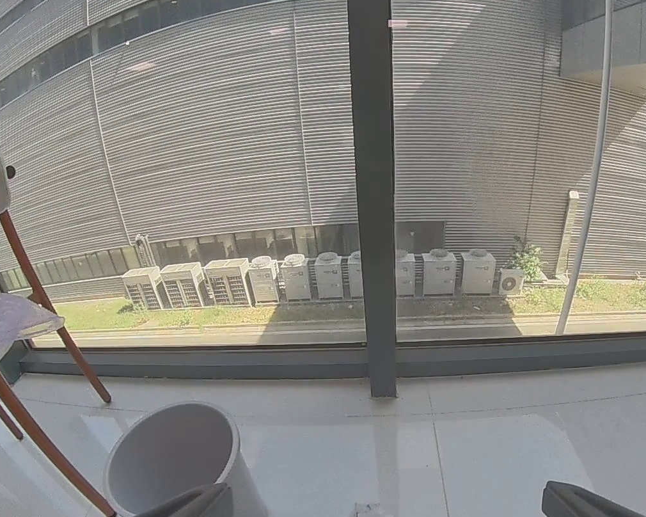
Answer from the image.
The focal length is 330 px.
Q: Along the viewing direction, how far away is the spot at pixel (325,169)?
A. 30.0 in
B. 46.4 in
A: A. 30.0 in
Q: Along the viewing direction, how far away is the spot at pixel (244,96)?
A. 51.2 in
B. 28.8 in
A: B. 28.8 in
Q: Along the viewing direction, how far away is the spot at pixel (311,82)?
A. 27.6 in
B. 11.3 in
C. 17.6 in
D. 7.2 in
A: A. 27.6 in
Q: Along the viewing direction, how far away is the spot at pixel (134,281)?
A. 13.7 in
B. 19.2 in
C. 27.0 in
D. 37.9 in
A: D. 37.9 in
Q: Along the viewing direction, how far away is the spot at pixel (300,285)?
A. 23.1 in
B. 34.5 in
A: B. 34.5 in
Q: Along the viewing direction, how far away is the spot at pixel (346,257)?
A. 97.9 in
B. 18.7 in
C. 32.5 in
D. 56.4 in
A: C. 32.5 in
